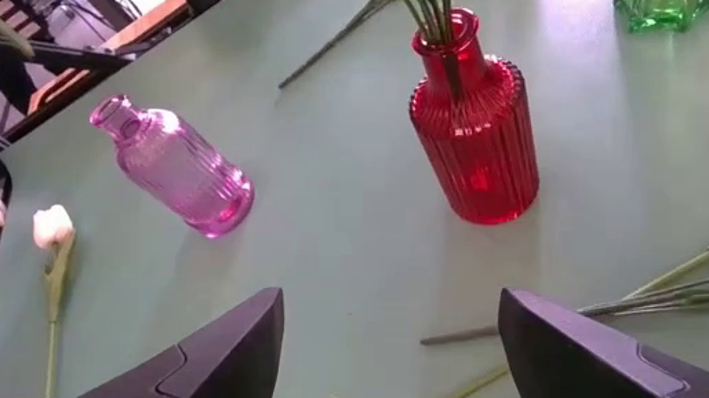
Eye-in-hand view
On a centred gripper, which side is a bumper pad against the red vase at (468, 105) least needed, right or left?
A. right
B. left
B.
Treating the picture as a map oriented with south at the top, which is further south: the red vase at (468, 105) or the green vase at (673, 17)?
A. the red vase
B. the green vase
B.
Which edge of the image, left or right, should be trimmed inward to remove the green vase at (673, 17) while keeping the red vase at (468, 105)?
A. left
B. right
B.
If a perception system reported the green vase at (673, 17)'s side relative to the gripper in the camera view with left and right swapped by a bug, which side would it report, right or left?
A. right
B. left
B.
